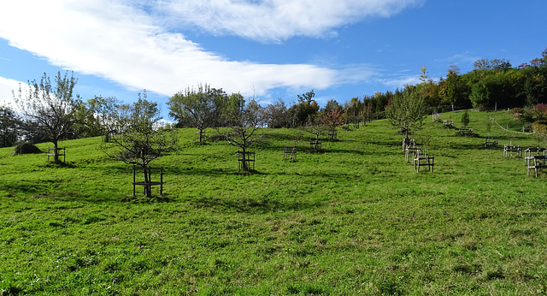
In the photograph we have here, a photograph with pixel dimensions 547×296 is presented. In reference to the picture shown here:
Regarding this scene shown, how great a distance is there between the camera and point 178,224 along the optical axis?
549 inches

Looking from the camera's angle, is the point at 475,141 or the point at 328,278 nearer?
the point at 328,278

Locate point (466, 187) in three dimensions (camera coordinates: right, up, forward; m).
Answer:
(12.99, -2.68, 19.17)

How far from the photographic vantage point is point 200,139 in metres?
46.0

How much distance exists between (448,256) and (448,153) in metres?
32.2

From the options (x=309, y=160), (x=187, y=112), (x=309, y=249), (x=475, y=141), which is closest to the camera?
(x=309, y=249)

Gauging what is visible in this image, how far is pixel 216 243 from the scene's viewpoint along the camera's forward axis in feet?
37.7

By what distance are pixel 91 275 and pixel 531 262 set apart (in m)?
12.3

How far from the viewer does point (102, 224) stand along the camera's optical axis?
14.1 metres

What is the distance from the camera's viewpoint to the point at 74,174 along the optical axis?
27.3 m

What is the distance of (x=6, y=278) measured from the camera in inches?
313

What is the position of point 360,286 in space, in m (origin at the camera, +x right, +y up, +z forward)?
(2.21, -3.52, 7.26)

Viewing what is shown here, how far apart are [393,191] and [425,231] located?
813 centimetres

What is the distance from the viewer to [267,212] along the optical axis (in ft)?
54.4

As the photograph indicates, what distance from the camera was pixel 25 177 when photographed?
2503cm

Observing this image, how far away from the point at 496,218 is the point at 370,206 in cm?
561

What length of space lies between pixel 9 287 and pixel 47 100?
3478cm

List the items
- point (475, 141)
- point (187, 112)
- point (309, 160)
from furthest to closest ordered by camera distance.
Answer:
point (187, 112) → point (475, 141) → point (309, 160)

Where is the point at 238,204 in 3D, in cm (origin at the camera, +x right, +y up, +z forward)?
(-222, -360, 1828)

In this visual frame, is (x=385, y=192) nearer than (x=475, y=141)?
Yes

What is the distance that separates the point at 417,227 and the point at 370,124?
213ft

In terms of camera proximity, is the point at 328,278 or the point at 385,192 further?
the point at 385,192

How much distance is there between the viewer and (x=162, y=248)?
10.8 metres
